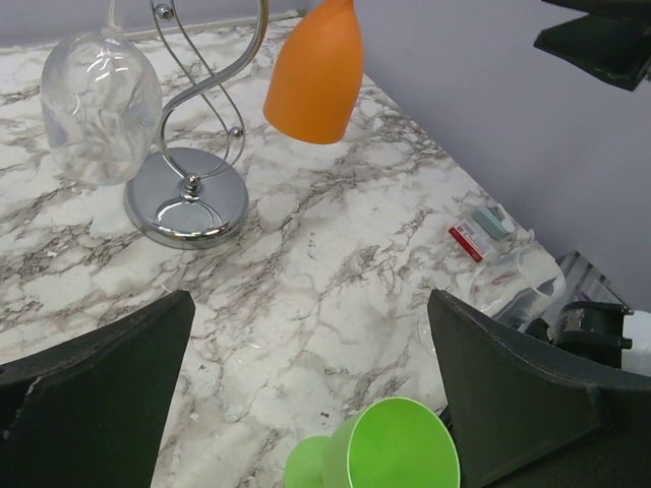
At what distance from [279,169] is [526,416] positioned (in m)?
0.54

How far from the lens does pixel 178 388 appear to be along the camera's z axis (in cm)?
38.5

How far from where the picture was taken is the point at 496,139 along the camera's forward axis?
28.65 inches

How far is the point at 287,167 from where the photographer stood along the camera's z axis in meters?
0.59

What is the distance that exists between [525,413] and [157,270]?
428mm

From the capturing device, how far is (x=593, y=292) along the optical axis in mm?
698

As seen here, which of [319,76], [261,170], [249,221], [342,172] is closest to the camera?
[319,76]

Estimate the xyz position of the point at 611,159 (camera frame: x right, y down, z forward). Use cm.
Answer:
(44.7, -14.2, 62.2)

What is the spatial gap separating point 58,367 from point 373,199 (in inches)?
22.37

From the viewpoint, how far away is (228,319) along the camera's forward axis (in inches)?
17.30

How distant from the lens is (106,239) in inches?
17.24

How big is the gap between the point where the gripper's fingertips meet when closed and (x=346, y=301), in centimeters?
36.1

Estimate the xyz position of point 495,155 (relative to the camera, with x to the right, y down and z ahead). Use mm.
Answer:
(312, -176, 742)

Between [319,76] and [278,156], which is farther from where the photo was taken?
[278,156]

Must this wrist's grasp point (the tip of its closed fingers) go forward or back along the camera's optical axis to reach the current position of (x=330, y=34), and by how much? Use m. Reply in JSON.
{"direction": "forward", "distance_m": 0.167}

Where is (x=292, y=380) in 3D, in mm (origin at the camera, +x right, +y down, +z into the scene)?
(-39, 142, 429)

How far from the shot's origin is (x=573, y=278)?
0.70 m

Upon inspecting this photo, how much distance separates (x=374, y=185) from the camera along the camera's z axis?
0.64 m

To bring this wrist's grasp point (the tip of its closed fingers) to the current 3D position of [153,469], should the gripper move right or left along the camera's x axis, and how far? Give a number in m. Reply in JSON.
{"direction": "left", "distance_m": 0.045}

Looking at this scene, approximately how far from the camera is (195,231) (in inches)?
18.14

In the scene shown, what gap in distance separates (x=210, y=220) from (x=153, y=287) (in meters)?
0.10

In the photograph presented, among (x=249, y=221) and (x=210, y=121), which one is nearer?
(x=249, y=221)

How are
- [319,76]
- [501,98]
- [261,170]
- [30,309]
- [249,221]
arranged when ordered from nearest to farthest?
1. [319,76]
2. [30,309]
3. [249,221]
4. [261,170]
5. [501,98]

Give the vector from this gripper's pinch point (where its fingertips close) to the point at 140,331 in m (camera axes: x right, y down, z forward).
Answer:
(-0.044, 0.004, -0.042)

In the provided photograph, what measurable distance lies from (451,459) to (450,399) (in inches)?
7.16

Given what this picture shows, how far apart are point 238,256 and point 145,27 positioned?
1.476 feet

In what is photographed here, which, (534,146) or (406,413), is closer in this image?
(406,413)
